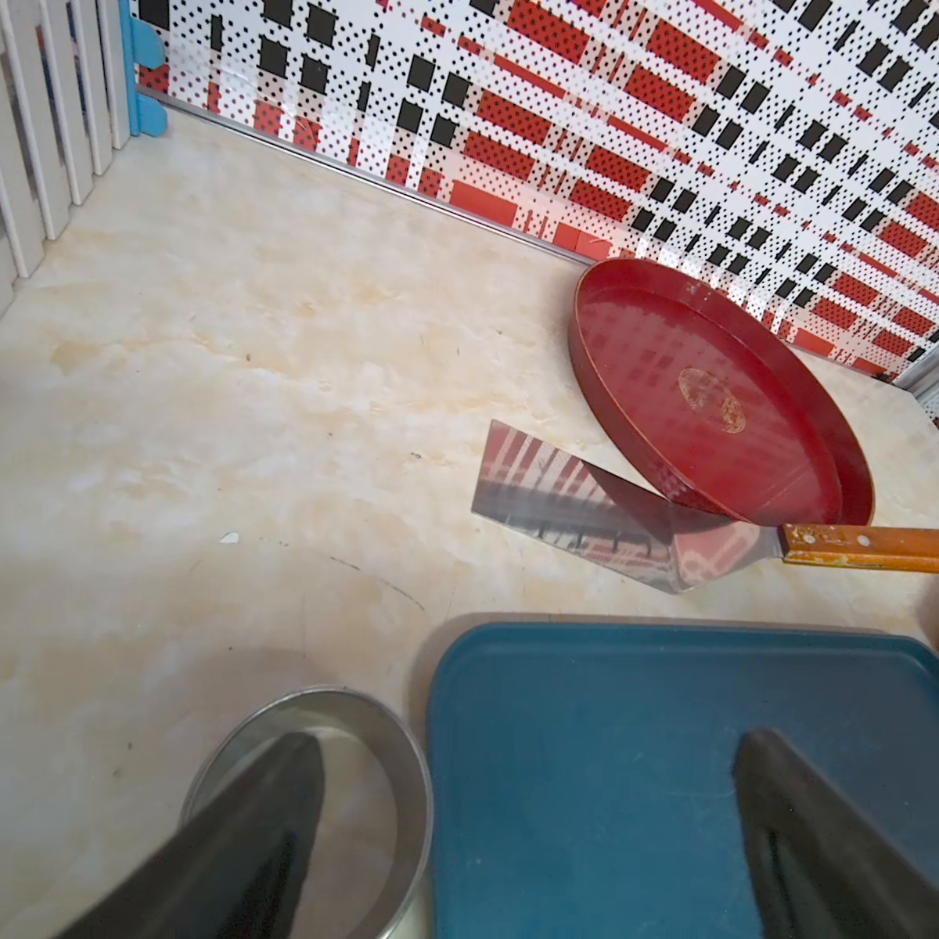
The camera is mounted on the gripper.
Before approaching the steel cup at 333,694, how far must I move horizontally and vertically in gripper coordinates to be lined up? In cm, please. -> left by 6.2 cm and down by 5.2 cm
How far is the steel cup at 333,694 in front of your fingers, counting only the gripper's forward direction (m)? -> approximately 0.059 m
